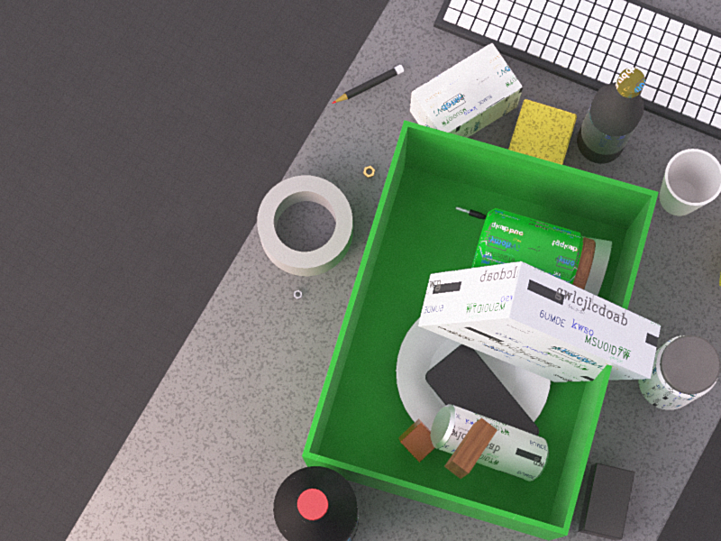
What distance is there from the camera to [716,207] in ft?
6.16

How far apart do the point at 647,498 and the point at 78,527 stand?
0.68 m

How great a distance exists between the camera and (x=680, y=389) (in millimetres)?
1689

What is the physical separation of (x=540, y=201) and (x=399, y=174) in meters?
0.18

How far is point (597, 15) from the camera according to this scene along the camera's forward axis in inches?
75.33

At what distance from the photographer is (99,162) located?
8.581 ft

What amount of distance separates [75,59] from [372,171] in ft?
3.15

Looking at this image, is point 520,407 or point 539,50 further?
point 539,50

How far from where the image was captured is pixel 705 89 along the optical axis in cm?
189.2

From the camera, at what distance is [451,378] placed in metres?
1.80

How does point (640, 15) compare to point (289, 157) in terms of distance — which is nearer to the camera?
point (640, 15)

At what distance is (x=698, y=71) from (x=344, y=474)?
67.9 cm

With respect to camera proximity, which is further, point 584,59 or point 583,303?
point 584,59

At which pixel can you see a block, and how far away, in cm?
(470, 448), 167.8 cm

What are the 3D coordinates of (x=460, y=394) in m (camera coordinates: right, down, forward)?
(0.119, 0.148, 1.794)

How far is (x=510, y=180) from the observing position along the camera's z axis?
5.947 ft

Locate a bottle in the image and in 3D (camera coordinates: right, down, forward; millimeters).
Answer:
(315, 506), at (-44, 234, 1497)

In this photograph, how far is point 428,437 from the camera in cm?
176.2

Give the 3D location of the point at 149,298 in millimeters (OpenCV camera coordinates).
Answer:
(-360, 48, 2565)
